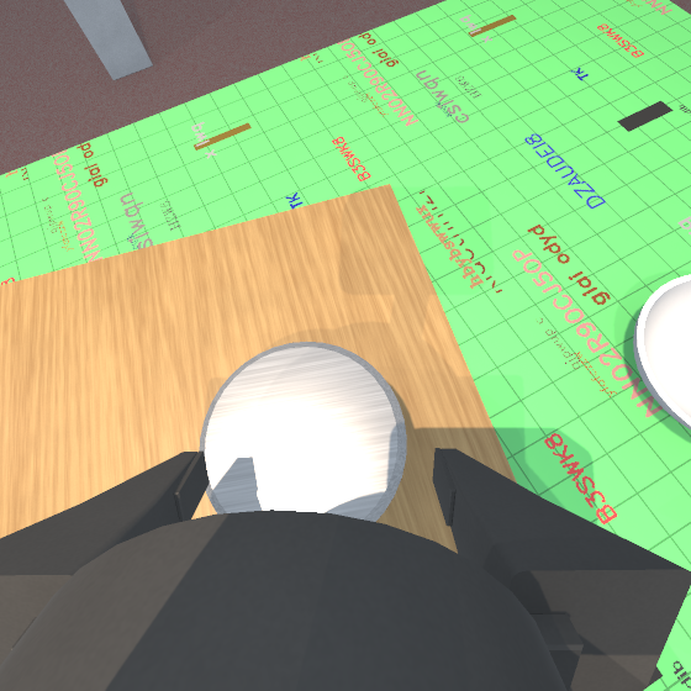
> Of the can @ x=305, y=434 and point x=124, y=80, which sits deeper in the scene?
point x=124, y=80
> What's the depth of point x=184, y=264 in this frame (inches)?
8.7
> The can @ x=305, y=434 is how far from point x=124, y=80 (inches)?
76.1
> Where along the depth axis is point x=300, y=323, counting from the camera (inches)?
8.1
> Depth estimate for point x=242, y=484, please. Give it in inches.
5.6
